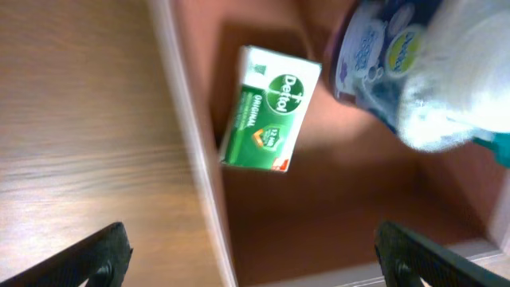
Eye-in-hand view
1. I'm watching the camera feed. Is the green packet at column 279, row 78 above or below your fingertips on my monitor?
Above
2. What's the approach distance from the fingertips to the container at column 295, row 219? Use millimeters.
114 millimeters
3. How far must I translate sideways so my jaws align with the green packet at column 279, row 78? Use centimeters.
Right by 1.6 centimeters
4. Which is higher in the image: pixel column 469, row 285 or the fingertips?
The fingertips
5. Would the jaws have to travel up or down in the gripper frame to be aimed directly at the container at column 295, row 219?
Down
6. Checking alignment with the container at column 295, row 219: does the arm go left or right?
Right
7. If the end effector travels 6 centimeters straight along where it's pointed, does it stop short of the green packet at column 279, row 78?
Yes
